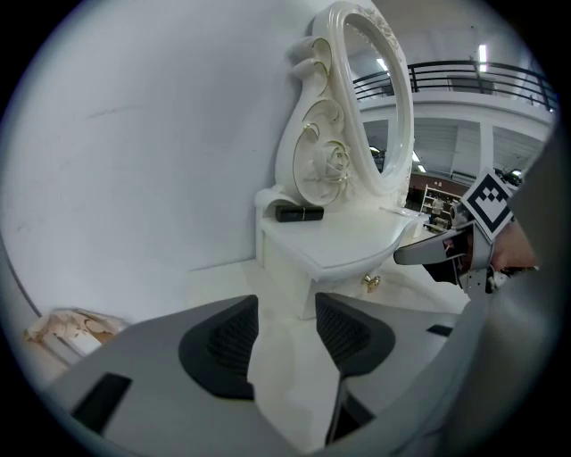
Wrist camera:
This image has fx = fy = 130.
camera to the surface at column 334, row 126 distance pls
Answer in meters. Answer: 0.192
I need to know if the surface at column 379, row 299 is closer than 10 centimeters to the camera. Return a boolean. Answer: False
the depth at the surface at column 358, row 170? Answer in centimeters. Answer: 26.0
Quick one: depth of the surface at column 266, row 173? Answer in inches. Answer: 8.2
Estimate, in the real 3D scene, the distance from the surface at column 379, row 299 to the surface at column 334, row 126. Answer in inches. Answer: 11.8
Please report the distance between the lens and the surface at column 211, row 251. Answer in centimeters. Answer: 20.4
